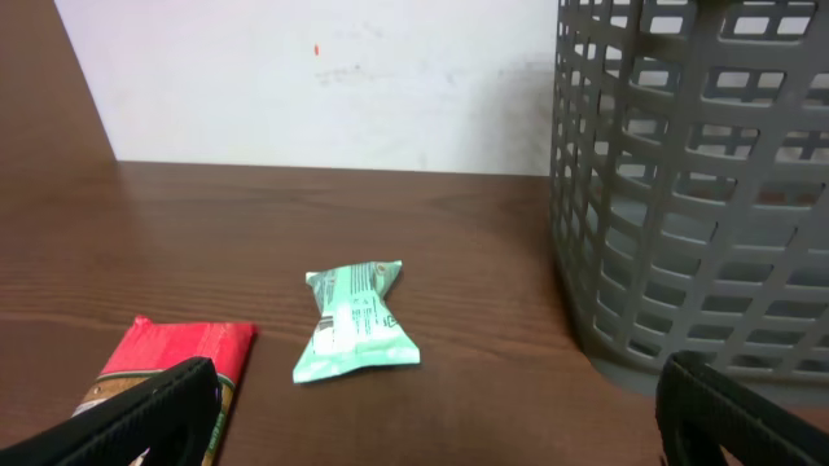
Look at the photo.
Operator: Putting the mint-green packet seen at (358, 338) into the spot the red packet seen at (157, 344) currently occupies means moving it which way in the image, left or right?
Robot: left
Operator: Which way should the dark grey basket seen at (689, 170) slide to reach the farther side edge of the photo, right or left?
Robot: left
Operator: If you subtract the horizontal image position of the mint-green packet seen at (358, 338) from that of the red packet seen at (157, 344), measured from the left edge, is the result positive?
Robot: no
